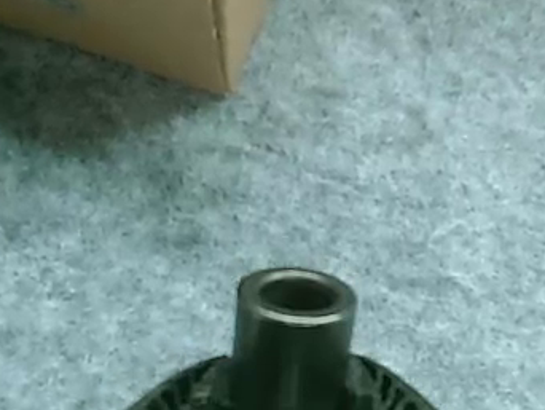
Query: Is the gap between the camera and the sleeve at pixel <294, 390> smaller than 6 inches? (yes/no)
Result: Yes
Query: Estimate the camera's range to the spot at pixel <195, 40>. (Unit: inches) No need to be exact.
Result: About 7 inches
Query: What's the camera's distance to the spot at pixel <184, 15>? (Unit: inches) No need to be exact.
Result: About 6 inches
Query: Find the depth of the spot at pixel <147, 205>. (Unit: inches) No need to be exact.
Result: About 7 inches
